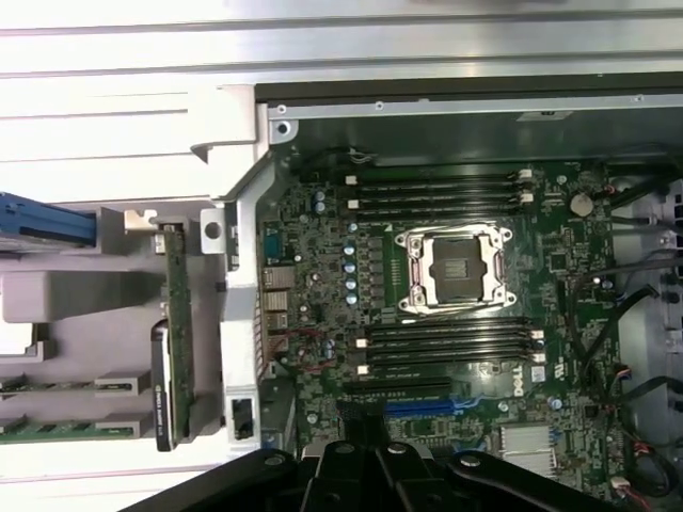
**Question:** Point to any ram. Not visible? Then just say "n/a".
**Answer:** column 60, row 427

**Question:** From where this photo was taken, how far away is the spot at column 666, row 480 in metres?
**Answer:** 0.354

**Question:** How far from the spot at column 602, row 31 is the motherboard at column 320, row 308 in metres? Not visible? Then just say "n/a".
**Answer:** 0.365

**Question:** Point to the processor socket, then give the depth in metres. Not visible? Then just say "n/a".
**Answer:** column 457, row 266, 0.360 m

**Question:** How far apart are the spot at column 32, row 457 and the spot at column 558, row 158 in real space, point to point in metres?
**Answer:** 0.531

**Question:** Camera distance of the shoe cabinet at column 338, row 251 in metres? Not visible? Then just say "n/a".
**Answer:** n/a

